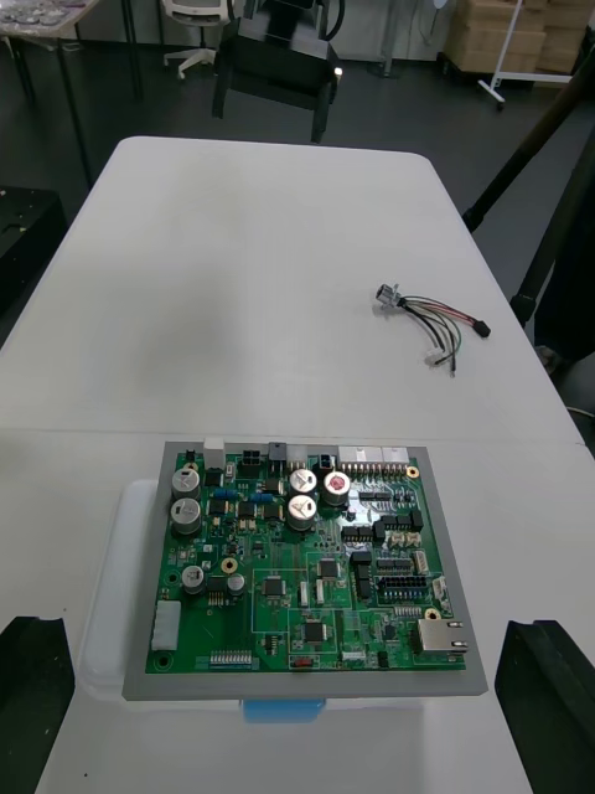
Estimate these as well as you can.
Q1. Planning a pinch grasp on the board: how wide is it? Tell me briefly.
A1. The board: about 17.0 cm.

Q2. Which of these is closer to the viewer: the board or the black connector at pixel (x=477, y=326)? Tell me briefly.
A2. Closer: the board

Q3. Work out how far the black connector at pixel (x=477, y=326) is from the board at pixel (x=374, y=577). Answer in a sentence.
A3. My estimate is 51.5 cm.

